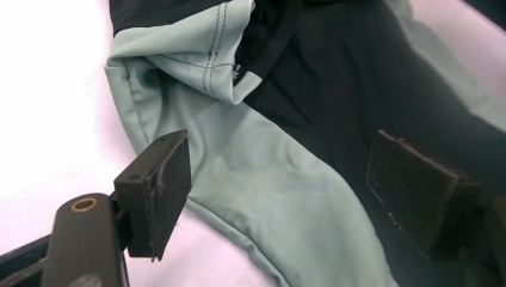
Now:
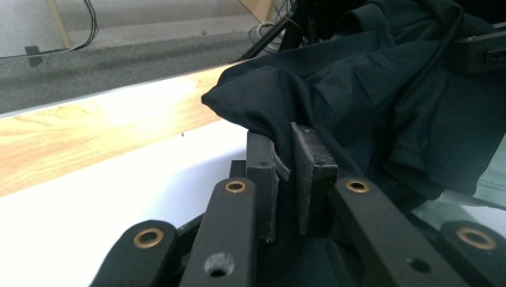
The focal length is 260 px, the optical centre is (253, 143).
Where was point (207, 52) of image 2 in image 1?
out of view
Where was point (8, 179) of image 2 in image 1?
out of view
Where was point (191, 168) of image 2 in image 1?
out of view
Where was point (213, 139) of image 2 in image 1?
out of view
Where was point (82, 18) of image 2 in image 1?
out of view
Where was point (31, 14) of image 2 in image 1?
out of view
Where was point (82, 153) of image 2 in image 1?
out of view
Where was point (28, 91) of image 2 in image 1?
out of view
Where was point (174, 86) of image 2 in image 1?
out of view
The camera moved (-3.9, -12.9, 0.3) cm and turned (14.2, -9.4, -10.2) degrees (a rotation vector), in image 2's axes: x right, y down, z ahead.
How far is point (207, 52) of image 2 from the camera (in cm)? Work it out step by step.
In image 1: out of view, so can't triangulate
Depth ≈ 151.5 cm
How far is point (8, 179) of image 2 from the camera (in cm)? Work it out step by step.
In image 1: out of view, so can't triangulate
Depth ≈ 22.4 cm
